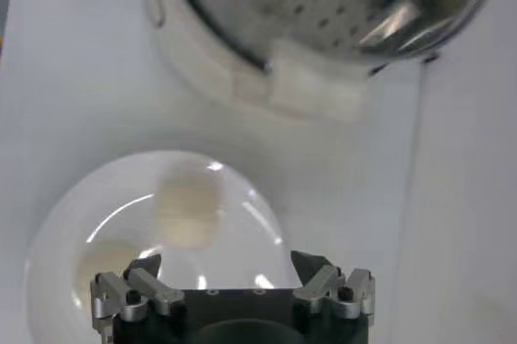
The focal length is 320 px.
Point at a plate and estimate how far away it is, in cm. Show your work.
Location: (166, 202)
Edge pixels: (24, 290), (265, 201)
Apparent size = sqrt((265 - 24)^2 + (290 - 201)^2) = 257 px
Physical size ≈ 29.0 cm
Depth = focal length * physical size / apparent size = 320 * 29.0 / 257 = 36.1 cm
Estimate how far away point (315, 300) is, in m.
0.15
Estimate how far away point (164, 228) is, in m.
0.39
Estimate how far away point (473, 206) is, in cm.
42.5
